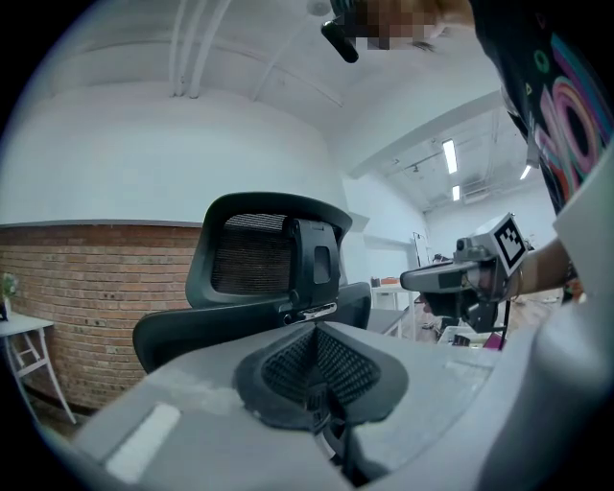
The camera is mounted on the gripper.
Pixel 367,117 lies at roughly 4.0 feet from the camera.
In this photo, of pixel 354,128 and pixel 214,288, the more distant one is pixel 354,128.
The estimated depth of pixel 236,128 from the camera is 3.4 feet.
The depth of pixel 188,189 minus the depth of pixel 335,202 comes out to -2.4 feet.
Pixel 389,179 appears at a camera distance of 9.7 feet.
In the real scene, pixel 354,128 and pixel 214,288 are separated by 6.5 feet, point to point.
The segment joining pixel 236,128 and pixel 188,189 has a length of 2.5 feet.
